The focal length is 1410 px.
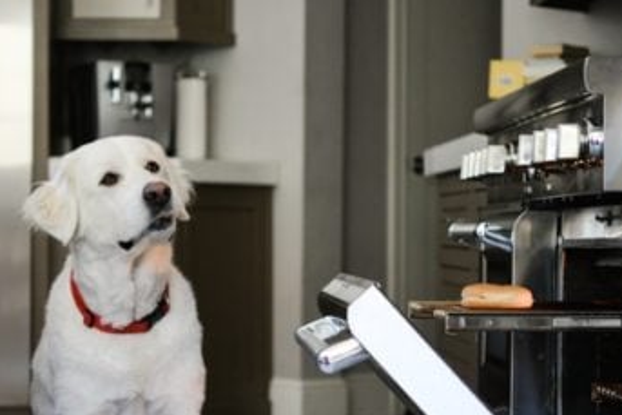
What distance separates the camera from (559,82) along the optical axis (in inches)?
106

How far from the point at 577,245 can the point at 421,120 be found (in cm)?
339

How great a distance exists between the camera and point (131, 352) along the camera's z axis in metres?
2.80

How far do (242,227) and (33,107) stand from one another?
3.18 ft

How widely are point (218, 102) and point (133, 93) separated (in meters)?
0.42

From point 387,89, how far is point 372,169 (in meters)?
0.35

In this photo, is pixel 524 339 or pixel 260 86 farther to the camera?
pixel 260 86

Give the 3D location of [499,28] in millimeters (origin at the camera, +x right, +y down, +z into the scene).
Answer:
(832, -793, 6361)

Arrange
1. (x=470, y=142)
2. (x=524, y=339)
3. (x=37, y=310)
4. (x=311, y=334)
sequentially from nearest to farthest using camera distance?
(x=311, y=334)
(x=524, y=339)
(x=470, y=142)
(x=37, y=310)

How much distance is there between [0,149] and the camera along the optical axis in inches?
208

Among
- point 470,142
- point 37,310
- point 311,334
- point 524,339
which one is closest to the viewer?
point 311,334

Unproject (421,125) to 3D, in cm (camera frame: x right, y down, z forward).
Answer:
(47, -35, 613)

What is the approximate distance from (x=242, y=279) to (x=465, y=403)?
139 inches

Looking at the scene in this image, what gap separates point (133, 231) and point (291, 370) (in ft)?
9.78

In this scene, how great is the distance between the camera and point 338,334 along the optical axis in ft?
7.31

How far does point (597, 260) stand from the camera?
289cm

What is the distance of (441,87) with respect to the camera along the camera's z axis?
6203mm

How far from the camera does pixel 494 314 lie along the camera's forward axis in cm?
232

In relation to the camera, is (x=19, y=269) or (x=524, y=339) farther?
(x=19, y=269)

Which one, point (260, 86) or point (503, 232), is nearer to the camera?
point (503, 232)

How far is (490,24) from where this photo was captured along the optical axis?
250 inches

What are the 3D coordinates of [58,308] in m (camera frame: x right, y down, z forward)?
(-0.52, 0.21, 2.87)

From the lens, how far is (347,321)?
2.15m
